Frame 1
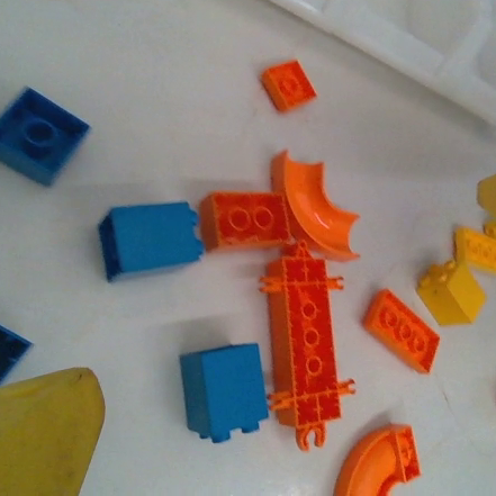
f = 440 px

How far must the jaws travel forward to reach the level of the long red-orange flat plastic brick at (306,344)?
0.132 meters
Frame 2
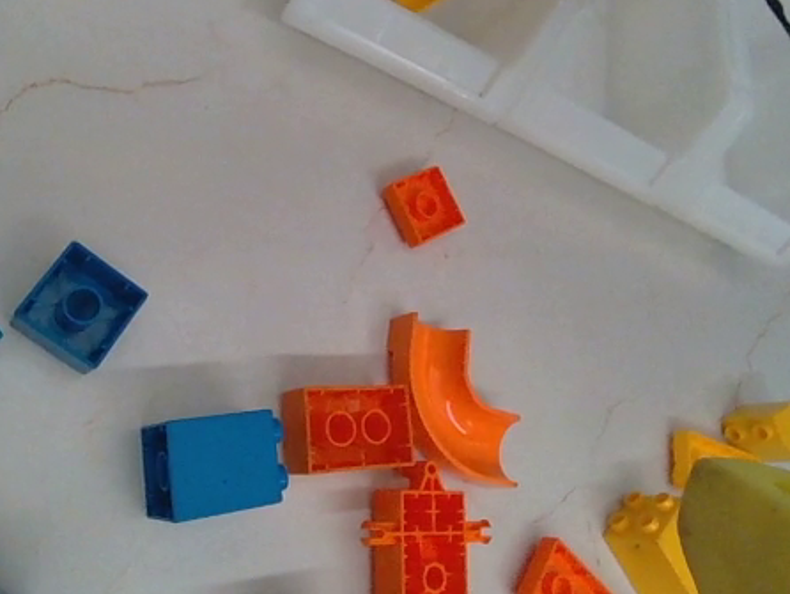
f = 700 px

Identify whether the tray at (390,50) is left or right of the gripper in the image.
Right
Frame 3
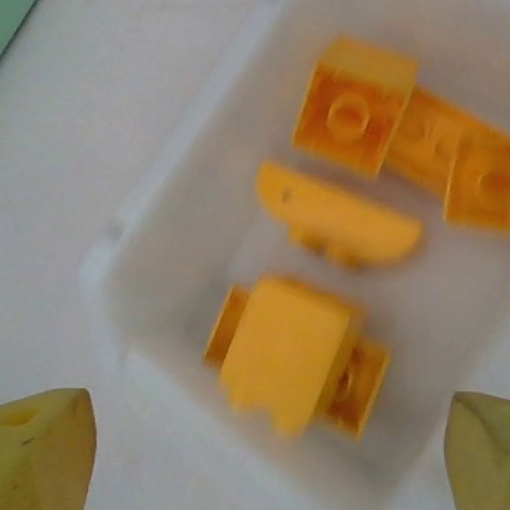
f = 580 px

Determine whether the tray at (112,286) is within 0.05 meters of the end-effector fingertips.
No
